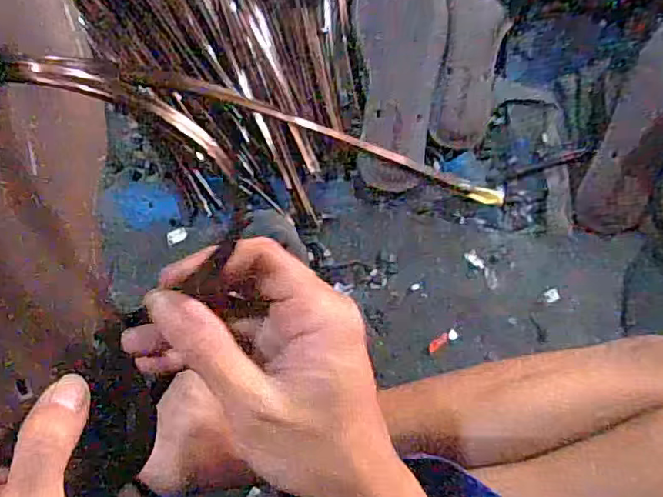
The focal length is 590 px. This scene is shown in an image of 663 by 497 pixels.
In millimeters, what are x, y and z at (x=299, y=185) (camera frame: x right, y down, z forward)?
(-33, -60, 573)

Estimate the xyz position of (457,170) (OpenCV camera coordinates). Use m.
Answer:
(0.122, -0.078, 0.641)

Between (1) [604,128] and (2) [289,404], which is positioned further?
(1) [604,128]

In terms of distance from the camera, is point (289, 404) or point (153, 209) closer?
point (289, 404)

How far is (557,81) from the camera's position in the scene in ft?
2.186

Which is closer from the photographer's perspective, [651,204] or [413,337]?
[413,337]

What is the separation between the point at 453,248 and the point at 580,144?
0.175 meters

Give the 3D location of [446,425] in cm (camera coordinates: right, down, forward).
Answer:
(8.2, 13.3, 46.3)

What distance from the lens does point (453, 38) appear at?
627mm

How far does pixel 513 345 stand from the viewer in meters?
0.649

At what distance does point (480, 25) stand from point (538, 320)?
0.304 metres

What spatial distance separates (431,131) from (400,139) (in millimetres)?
38

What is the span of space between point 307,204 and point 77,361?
14.06 inches

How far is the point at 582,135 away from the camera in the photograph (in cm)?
67.4

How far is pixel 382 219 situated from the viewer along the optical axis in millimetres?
603

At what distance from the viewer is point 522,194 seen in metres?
0.670

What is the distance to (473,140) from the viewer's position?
644 millimetres

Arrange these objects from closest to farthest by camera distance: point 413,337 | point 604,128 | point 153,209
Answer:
point 153,209 → point 413,337 → point 604,128

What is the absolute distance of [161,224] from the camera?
528 mm

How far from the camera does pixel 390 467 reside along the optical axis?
0.853 feet

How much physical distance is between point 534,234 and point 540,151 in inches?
3.57

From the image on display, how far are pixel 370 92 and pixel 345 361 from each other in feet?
1.362

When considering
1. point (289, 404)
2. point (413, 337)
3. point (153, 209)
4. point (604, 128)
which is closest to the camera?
point (289, 404)
